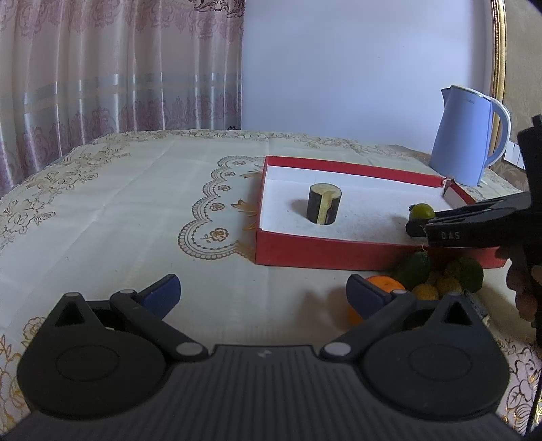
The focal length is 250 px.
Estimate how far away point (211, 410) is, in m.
0.039
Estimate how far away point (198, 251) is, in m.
0.220
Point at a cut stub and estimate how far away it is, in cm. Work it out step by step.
Location: (324, 196)
Edge pixels: (321, 224), (327, 183)
Span in the image = sqrt((327 - 321)^2 + (224 - 183)^2) = 41 px
Actual span ≈ 4.5 cm
Distance = focal length * actual span / span in the image = 250 * 4.5 / 41 = 27.4 cm
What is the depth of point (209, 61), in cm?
104.4
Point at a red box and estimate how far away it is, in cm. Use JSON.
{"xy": [288, 239], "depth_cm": 19.3}
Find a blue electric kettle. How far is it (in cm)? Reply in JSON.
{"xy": [460, 152], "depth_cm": 44.8}
